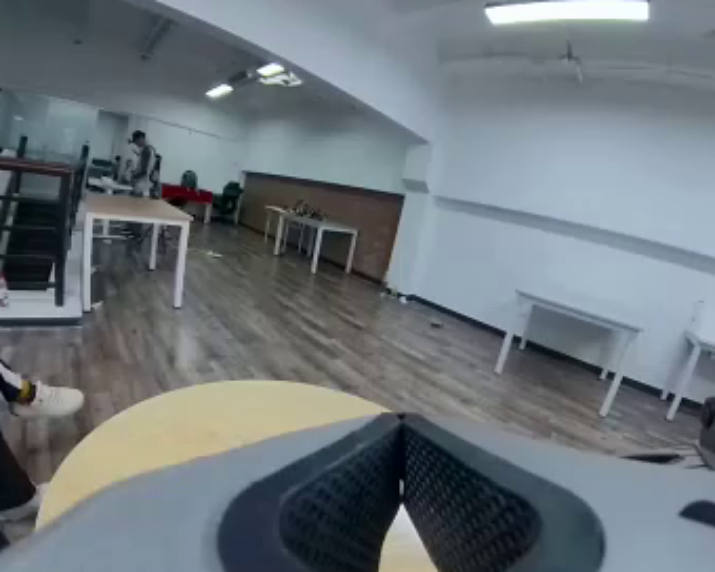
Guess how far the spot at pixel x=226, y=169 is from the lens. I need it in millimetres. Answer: approximately 7029 millimetres
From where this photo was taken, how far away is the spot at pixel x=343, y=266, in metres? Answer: approximately 5.348 metres
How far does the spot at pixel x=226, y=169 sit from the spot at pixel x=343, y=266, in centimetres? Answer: approximately 411.1 centimetres
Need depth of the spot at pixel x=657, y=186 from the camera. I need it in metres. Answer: approximately 2.242 metres
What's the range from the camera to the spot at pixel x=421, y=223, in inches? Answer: approximately 160.9 inches
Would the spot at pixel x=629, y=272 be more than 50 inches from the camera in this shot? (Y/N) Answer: Y
